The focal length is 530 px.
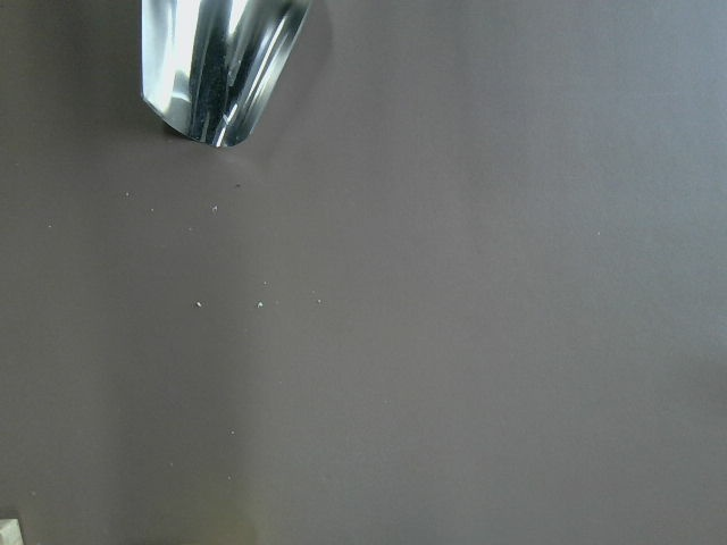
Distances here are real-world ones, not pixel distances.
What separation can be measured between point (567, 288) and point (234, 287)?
214mm

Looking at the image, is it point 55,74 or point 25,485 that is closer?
point 55,74

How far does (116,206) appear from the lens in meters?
0.333

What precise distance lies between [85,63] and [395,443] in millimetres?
311

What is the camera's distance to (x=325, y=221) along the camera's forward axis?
33.4 cm

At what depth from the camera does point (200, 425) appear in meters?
0.345

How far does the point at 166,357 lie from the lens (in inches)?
13.41

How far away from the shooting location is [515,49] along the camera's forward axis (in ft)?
1.067

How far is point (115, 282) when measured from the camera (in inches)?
13.25

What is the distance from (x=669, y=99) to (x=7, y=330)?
17.60 inches

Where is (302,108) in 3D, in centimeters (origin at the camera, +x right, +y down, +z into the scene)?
(-3.9, -10.2, 32.8)

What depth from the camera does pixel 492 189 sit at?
0.332 meters

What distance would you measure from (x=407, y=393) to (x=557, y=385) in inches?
3.86

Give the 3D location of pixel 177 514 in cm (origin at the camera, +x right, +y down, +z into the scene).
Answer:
(-12.5, 16.3, 34.9)

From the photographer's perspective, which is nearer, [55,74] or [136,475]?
[55,74]

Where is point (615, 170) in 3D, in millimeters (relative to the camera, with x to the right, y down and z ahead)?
(158, -63, 332)

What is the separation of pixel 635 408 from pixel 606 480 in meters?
0.052

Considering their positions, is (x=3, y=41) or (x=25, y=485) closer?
(x=3, y=41)

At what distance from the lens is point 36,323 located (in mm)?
339

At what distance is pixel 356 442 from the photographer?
0.346 m

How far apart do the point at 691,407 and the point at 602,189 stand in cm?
15.6
